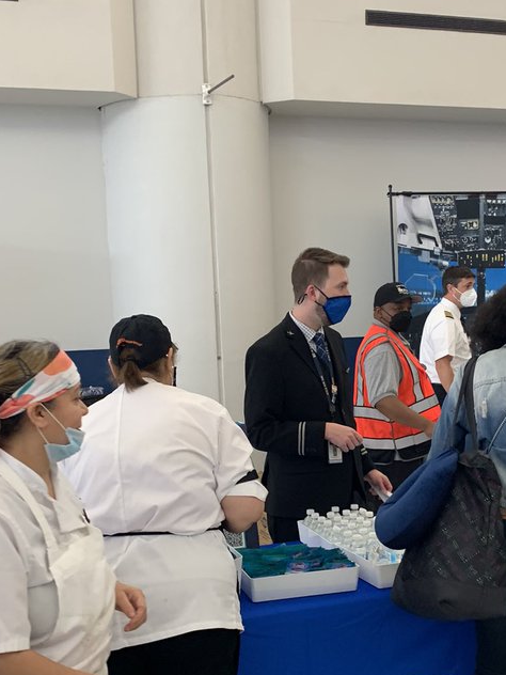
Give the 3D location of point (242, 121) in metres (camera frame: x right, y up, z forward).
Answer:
(-0.05, 1.29, 5.86)

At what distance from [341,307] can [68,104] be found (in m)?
3.28

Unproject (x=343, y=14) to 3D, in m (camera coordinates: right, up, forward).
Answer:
(0.56, 1.96, 5.96)

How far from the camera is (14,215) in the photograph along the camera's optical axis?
19.5ft

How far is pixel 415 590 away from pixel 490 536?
0.75 feet

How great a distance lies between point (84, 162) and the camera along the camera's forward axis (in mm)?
6067

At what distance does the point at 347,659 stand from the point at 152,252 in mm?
3758

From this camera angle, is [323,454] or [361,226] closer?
[323,454]

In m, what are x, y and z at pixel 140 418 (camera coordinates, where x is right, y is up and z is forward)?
(-0.23, -0.17, 1.98)

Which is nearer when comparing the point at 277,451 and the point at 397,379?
the point at 277,451

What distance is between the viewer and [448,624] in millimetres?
2501

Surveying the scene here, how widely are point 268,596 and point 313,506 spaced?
2.72 feet

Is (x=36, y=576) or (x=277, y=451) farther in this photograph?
(x=277, y=451)

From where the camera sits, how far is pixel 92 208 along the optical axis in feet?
20.0

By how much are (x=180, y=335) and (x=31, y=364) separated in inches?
164

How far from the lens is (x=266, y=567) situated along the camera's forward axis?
8.06ft

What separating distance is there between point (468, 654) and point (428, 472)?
718mm

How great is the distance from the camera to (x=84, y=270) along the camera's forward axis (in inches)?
239

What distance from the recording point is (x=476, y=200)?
6.61 meters

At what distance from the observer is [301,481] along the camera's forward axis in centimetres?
318

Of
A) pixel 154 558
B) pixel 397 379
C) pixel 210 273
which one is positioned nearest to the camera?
pixel 154 558

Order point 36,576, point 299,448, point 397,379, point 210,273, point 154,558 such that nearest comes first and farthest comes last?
point 36,576 → point 154,558 → point 299,448 → point 397,379 → point 210,273

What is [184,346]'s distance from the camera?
572 centimetres
